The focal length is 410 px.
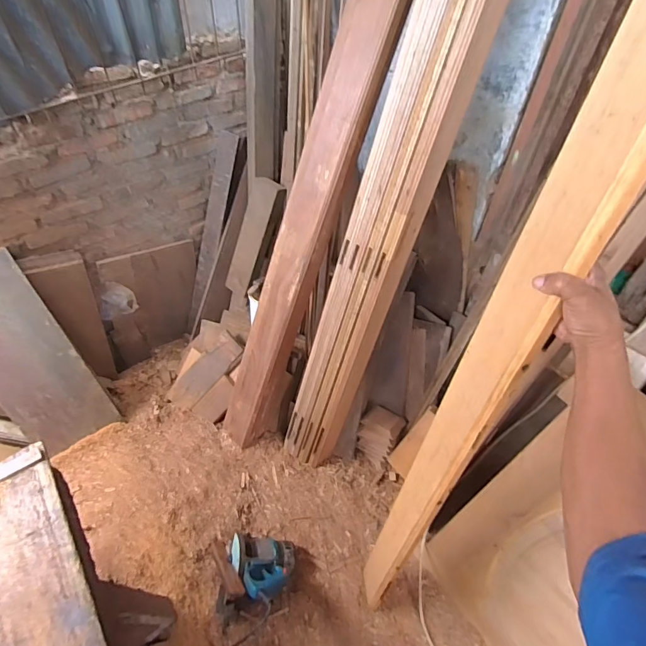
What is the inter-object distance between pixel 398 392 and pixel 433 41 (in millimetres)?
1153

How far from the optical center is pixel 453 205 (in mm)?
1331

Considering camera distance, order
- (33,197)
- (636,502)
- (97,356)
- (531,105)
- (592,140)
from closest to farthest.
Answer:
1. (636,502)
2. (592,140)
3. (531,105)
4. (33,197)
5. (97,356)

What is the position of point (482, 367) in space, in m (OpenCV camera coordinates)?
(0.248, 0.069, 0.635)

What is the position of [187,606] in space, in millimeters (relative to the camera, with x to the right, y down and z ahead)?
(-393, 825, 1190)

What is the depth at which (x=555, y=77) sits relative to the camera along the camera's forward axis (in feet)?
3.287

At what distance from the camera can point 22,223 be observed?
1.371 meters

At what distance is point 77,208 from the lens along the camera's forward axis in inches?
57.43

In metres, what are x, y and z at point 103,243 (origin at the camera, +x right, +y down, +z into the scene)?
(-0.849, -0.308, 1.584)

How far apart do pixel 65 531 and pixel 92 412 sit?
0.734 m

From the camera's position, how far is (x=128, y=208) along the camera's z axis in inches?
62.30

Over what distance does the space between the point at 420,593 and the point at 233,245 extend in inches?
56.29

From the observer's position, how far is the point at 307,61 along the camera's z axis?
1.307m

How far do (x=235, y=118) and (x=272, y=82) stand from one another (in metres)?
0.239

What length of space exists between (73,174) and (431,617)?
1796 mm

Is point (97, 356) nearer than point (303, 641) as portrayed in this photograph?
No

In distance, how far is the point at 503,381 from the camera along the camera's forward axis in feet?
1.959

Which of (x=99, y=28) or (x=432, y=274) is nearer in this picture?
(x=99, y=28)

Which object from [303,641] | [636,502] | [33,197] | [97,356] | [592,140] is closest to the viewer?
[636,502]

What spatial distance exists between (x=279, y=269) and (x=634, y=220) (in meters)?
0.849

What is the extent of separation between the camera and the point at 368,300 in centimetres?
114.9

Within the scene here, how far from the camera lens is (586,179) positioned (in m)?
0.445

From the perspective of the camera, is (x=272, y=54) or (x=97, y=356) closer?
(x=272, y=54)
